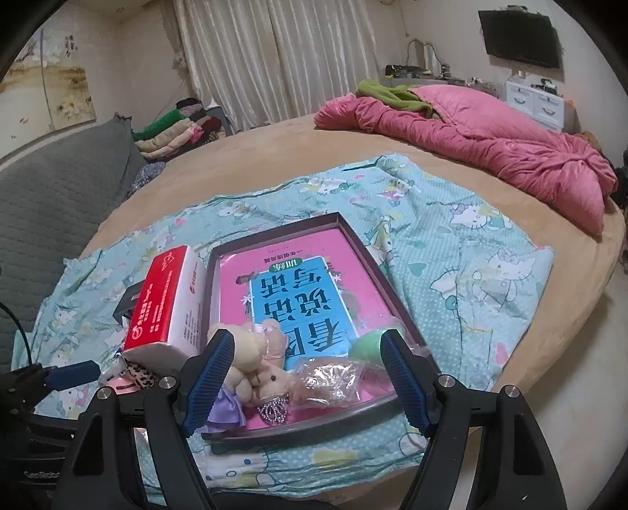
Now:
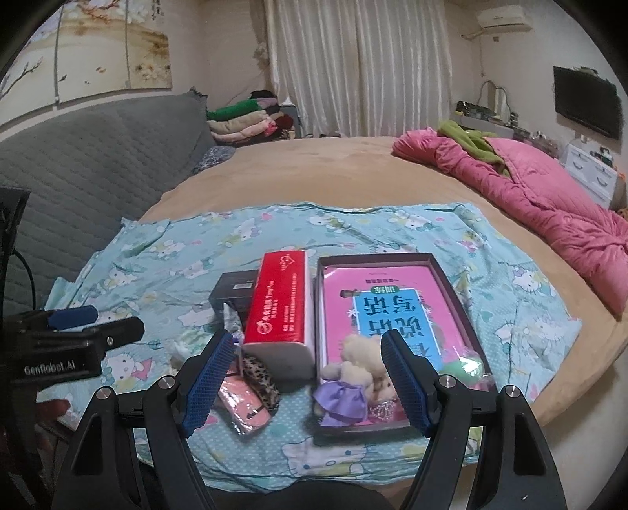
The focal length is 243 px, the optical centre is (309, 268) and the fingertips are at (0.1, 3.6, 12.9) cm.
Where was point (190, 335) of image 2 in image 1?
[104, 354]
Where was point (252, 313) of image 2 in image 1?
[133, 320]
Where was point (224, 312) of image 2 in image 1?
[124, 325]
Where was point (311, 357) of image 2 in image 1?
[186, 357]
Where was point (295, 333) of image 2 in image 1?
[159, 333]
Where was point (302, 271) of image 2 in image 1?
[179, 266]
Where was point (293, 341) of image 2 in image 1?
[157, 341]
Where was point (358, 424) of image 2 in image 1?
[249, 428]
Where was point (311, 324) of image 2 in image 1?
[191, 320]
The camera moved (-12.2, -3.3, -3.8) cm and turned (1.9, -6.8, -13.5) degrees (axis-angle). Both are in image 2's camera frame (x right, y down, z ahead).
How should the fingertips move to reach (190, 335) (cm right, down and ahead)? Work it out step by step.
Same point in image 1: (104, 354)
Lens distortion: too large to triangulate
Depth ≈ 31.5 cm
Right of the camera ≈ -17.3 cm
Down from the camera ≈ 9.8 cm
From the fingertips = (right, down, depth) - fingertips = (-17.3, 9.8, 31.5) - (0.1, 3.6, 12.9) = (-17.4, 6.2, 18.6) cm
Would closing now pinch that exact spot? no
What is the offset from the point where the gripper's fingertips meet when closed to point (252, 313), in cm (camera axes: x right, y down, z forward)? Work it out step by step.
Same point in image 1: (133, 320)
Lens distortion: too large to triangulate
Depth ≈ 28.7 cm
Right of the camera ≈ -7.0 cm
Down from the camera ≈ 5.5 cm
From the fingertips = (right, down, depth) - fingertips = (-7.0, 5.5, 28.7) - (0.1, 3.6, 12.9) = (-7.1, 1.9, 15.8) cm
Would closing now pinch that exact spot? no
